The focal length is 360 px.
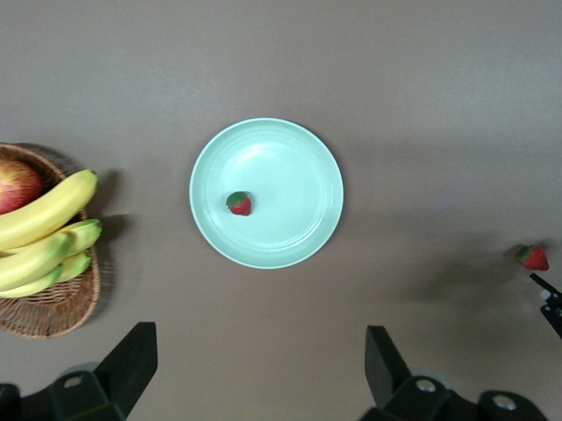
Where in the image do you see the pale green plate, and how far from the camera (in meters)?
(299,162), 0.467 meters

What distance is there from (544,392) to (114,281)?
2.223 ft

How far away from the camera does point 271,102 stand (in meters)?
0.46

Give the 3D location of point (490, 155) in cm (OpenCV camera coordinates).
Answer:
(27.6, -7.2, 46.2)

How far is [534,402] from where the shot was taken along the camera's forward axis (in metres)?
0.55

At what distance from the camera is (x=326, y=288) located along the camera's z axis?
1.689 ft

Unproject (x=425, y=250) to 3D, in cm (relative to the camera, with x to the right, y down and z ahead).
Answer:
(20.3, 5.7, 49.6)

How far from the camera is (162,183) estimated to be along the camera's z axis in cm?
48.7

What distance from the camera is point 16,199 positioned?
428 mm

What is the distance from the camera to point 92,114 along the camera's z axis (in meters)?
0.47

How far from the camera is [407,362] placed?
0.54 meters

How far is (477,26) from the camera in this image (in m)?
0.43

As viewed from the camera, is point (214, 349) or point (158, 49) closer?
point (158, 49)

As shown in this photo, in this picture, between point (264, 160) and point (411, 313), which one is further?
point (411, 313)

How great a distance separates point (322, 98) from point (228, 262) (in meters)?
0.26

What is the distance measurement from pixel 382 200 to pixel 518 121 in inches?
7.80

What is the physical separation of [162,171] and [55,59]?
0.627 feet

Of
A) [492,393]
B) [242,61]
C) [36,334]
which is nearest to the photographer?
[492,393]

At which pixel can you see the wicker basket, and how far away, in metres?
(43, 303), 0.529 metres
